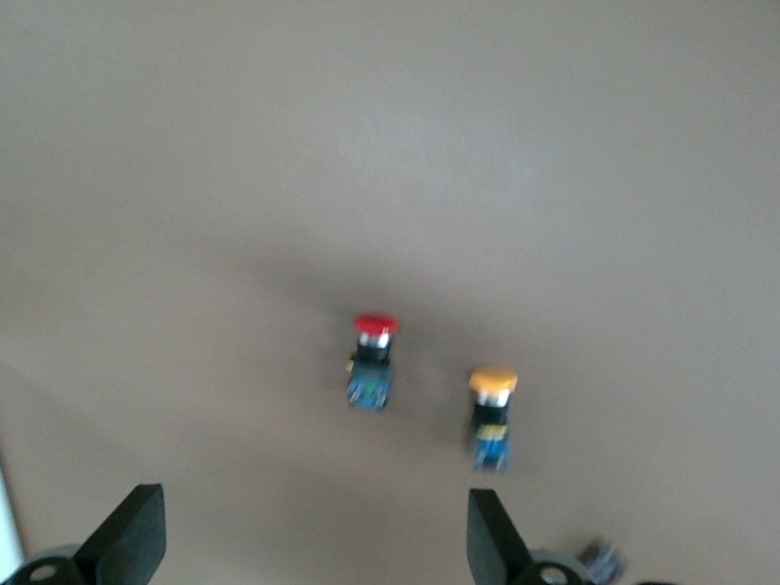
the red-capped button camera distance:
436 mm.
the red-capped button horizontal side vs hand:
Right.
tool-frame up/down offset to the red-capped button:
Up 18 mm.
